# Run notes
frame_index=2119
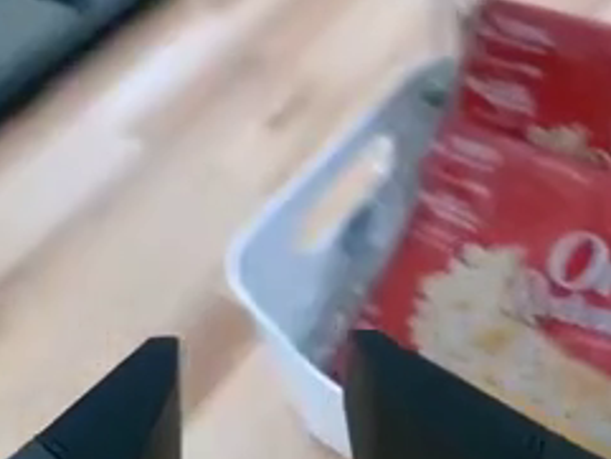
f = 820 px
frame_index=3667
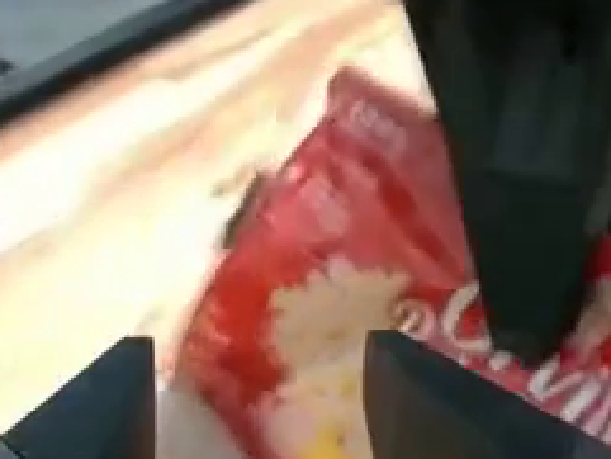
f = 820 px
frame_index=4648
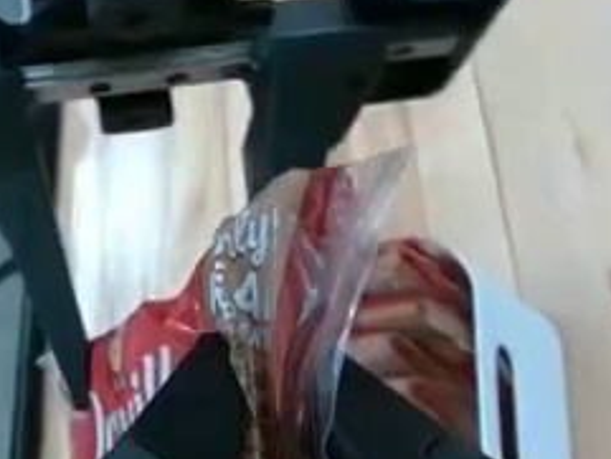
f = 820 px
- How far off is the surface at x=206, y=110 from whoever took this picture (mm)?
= 667
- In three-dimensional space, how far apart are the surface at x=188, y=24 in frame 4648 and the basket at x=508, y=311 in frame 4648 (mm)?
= 224
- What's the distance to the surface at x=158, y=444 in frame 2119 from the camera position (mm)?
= 80
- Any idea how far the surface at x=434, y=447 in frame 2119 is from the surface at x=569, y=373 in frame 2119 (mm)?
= 206
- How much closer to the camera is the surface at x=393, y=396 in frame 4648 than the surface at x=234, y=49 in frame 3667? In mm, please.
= 602
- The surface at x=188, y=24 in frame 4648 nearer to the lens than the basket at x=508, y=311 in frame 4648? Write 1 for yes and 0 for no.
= 1
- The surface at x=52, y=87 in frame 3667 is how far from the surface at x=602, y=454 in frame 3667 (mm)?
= 595
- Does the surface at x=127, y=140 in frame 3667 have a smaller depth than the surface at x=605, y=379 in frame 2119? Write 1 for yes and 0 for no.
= 0
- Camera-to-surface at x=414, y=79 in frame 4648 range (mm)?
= 244
